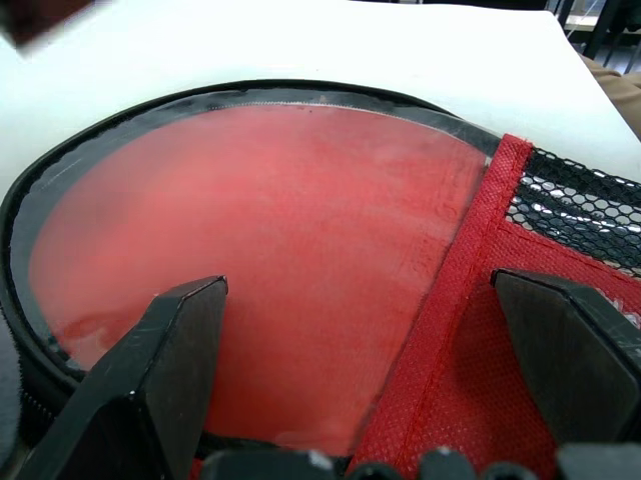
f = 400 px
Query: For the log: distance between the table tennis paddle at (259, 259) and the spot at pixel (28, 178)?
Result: 99 millimetres
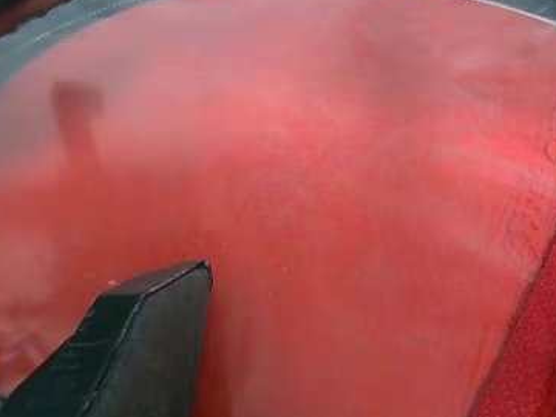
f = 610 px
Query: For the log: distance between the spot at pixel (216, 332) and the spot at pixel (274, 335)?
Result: 10 millimetres
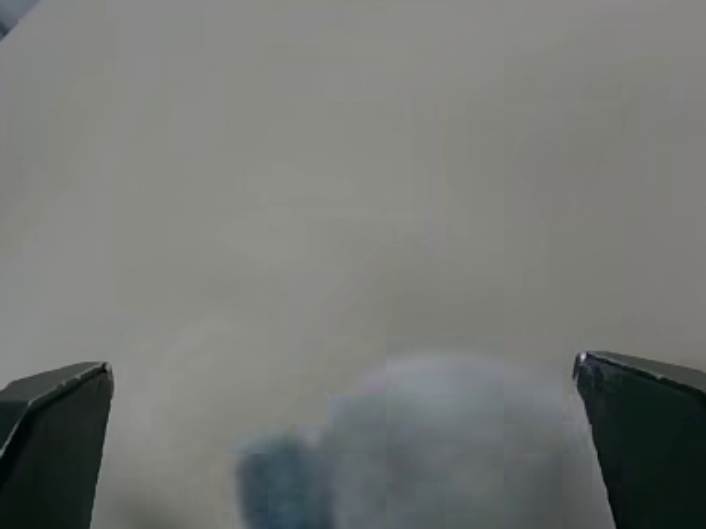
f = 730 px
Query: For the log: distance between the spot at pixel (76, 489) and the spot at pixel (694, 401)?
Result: 70 millimetres
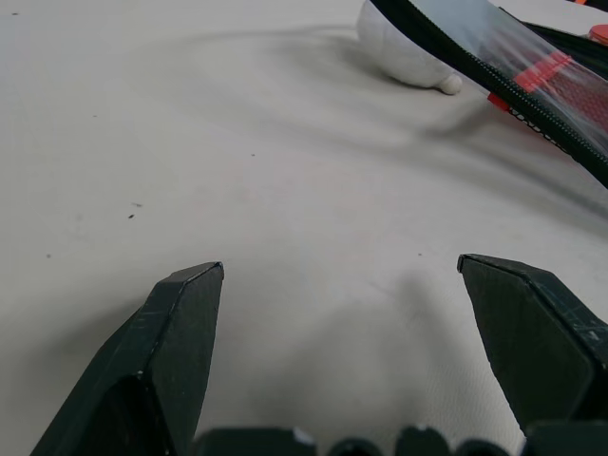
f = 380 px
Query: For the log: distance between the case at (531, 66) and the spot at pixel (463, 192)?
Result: 69 millimetres
